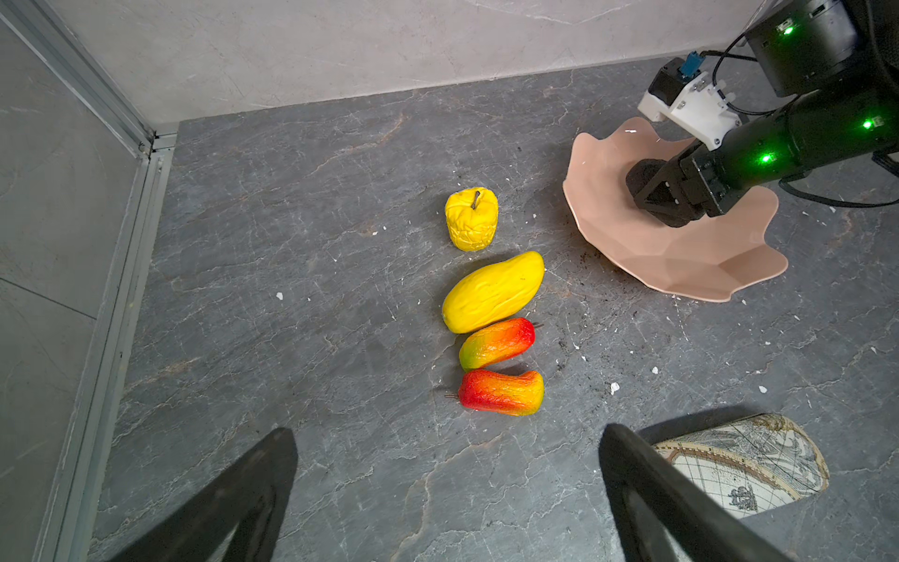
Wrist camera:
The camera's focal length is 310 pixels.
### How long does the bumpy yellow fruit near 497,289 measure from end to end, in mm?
120 millimeters

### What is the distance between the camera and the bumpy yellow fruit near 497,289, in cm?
33.0 centimeters

